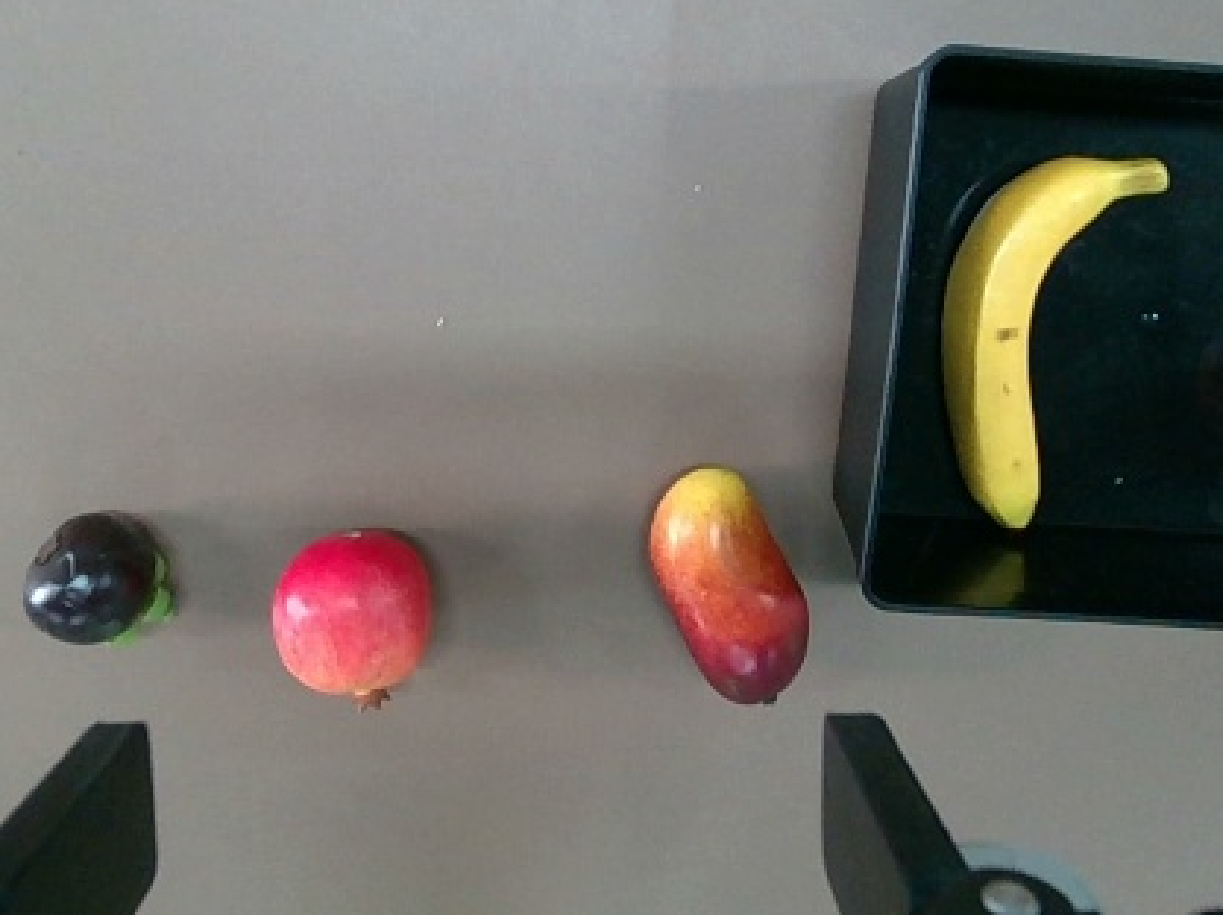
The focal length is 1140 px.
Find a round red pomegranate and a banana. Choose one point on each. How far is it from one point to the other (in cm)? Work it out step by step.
Round red pomegranate: pixel (353, 608), depth ≈ 52.9 cm
Banana: pixel (1048, 200), depth ≈ 52.8 cm
Gap in the image plane ≈ 37.5 cm
Depth gap = 52.9 - 52.8 = 0.1 cm
Straight-line distance = sqrt(gap in the image plane^2 + depth gap^2) = sqrt(37.5^2 + 0.1^2) = 37.5 cm
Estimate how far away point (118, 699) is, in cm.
60.3
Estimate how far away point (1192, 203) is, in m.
0.562
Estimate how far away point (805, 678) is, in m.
0.604
